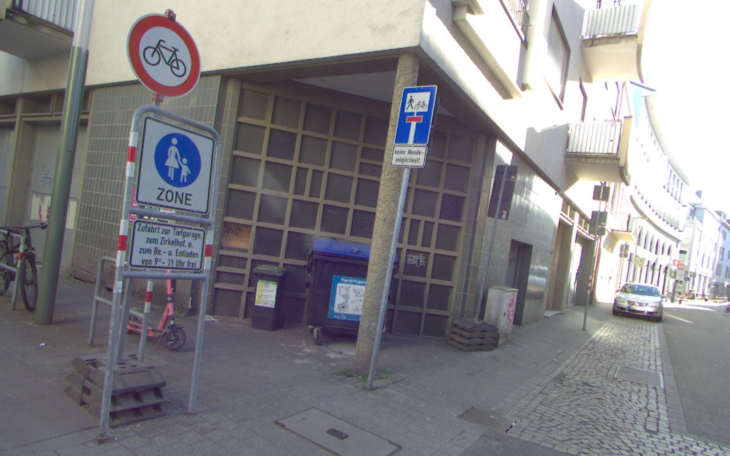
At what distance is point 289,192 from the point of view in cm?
728

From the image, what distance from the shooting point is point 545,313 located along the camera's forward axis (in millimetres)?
13153

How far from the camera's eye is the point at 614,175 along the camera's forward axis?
1311cm

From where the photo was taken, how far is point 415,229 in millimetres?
7596

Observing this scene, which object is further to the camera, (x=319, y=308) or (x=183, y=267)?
(x=319, y=308)

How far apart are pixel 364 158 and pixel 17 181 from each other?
9154mm

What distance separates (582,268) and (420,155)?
1939cm

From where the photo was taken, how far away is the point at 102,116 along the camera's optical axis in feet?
29.1

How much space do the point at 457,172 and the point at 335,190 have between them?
2.17 metres

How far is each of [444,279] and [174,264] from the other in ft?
17.6

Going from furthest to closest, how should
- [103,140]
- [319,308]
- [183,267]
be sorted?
1. [103,140]
2. [319,308]
3. [183,267]

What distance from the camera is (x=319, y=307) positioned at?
20.3ft

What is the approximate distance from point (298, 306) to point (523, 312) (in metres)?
6.21

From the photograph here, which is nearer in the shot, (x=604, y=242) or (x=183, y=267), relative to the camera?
(x=183, y=267)

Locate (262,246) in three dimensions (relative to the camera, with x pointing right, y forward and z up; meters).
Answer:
(-1.62, 7.23, -0.28)

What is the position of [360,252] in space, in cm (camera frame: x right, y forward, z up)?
(-6, 636, -33)

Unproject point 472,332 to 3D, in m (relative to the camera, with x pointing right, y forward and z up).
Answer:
(1.72, 7.22, -1.62)

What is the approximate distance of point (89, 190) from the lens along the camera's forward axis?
8.83m

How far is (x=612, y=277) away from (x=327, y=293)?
28.5 meters

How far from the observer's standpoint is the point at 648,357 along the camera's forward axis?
916cm

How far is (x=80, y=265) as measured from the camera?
29.0 ft

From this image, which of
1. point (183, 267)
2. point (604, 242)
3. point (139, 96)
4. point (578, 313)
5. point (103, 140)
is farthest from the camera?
point (604, 242)

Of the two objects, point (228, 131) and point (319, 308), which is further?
point (228, 131)
